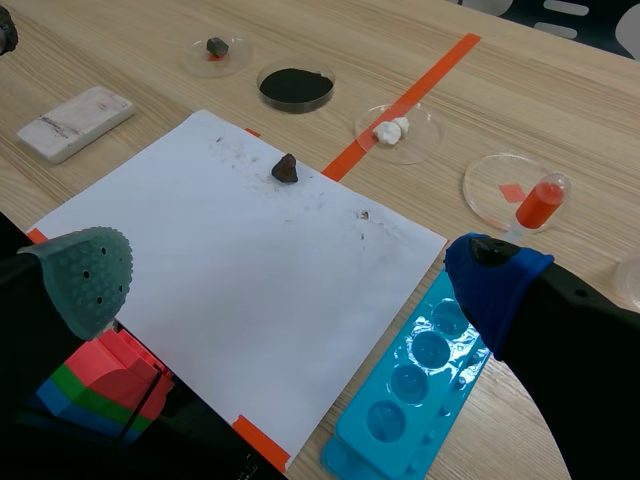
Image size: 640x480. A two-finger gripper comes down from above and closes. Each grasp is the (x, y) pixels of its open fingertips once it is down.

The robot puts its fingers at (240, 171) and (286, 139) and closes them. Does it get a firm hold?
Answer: No

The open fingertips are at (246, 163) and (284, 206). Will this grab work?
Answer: No

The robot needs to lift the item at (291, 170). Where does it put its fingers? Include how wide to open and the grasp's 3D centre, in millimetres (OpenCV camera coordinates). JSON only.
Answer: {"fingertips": [[271, 158], [304, 187]], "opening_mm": 50, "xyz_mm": [-37, -61, 368]}

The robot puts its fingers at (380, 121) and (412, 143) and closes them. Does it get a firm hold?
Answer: Yes

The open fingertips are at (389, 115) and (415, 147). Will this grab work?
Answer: Yes

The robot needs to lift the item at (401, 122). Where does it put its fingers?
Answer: [[375, 122], [408, 147]]

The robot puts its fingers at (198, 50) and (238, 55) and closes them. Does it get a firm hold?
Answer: Yes

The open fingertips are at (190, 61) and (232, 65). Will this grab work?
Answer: No

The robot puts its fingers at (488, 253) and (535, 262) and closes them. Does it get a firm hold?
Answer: No

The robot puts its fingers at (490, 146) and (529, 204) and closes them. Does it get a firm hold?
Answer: No

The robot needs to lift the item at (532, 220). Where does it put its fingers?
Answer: [[510, 197], [562, 226]]

